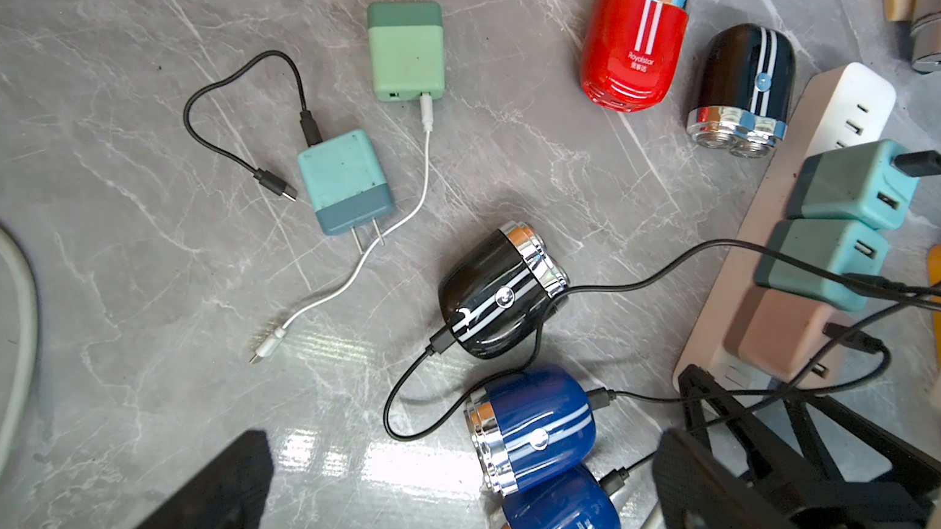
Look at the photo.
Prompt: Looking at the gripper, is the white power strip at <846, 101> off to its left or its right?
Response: Right.

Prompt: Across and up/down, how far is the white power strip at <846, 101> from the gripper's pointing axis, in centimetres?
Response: Right by 22.8 cm and up by 3.7 cm.

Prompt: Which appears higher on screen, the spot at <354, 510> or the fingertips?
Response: The fingertips.

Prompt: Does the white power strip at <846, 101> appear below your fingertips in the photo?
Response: No.

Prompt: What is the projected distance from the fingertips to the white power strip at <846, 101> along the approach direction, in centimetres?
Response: 18.6 cm.

